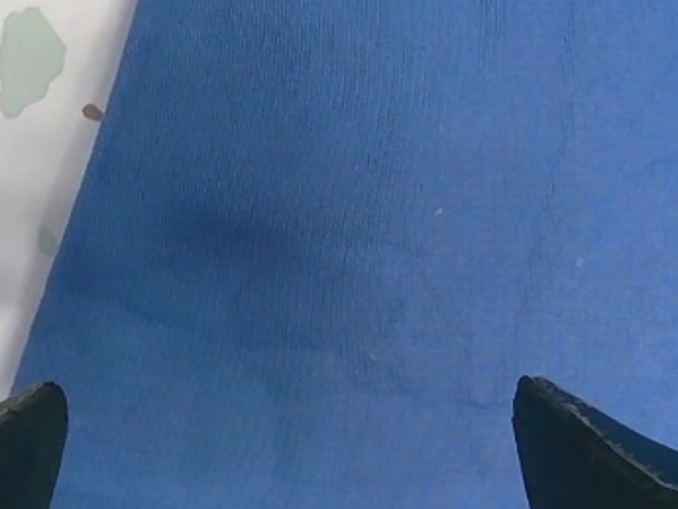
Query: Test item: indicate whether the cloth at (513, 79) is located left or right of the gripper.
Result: right
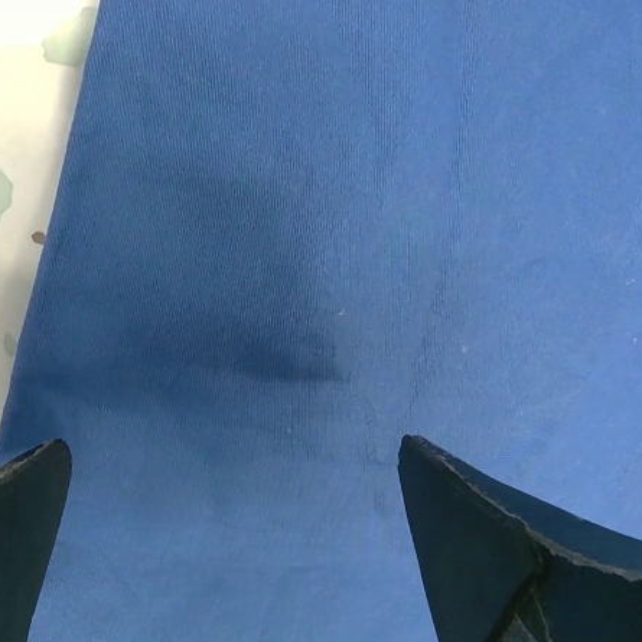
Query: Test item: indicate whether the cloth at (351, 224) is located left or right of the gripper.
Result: right
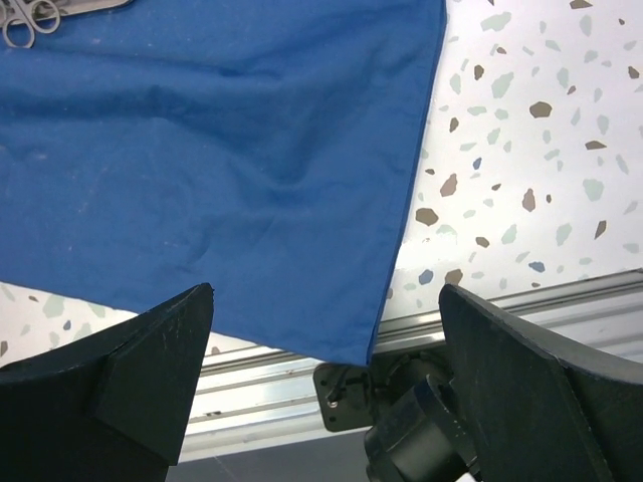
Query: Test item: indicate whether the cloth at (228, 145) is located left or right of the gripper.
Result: left
